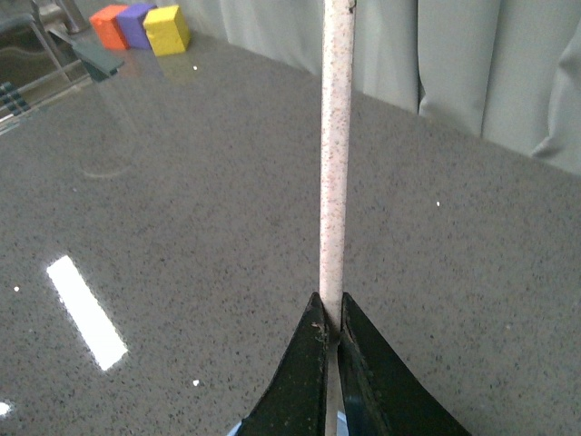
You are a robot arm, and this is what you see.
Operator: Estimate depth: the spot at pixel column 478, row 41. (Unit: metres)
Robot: 0.342 m.
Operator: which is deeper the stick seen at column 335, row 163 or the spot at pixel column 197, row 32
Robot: The spot at pixel column 197, row 32.
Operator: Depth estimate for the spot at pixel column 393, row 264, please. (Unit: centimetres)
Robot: 32.5 cm.
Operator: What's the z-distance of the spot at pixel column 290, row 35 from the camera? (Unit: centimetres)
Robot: 54.8 cm.
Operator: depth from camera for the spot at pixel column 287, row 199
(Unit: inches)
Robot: 15.6 in.
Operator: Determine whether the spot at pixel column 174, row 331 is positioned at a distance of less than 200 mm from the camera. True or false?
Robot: False.
